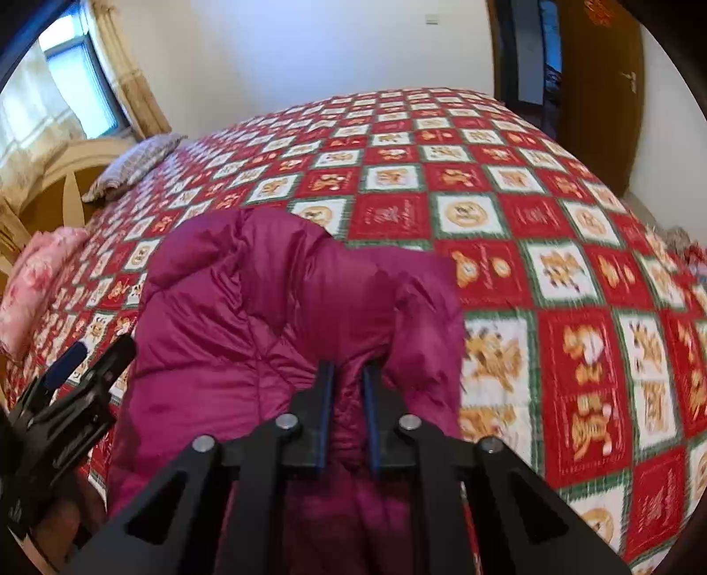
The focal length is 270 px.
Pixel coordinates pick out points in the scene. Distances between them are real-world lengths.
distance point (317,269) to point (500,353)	16 centimetres
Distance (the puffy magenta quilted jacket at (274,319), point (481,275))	20 centimetres
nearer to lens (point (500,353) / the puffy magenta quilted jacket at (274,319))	the puffy magenta quilted jacket at (274,319)
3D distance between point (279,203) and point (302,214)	6 centimetres
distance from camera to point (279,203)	38 centimetres
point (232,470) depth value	6 centimetres
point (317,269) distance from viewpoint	13 centimetres
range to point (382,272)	13 centimetres
